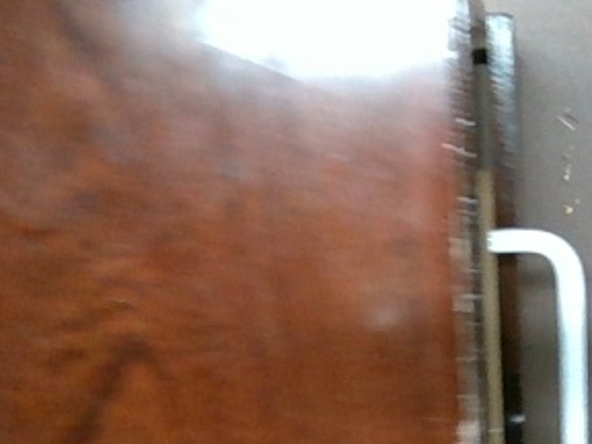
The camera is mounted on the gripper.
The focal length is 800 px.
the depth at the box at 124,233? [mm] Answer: 245 millimeters.
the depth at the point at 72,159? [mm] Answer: 247 millimeters.
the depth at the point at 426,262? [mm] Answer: 219 millimeters.
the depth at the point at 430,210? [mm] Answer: 218 millimeters.
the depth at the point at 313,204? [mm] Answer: 227 millimeters.
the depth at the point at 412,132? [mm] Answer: 218 millimeters.
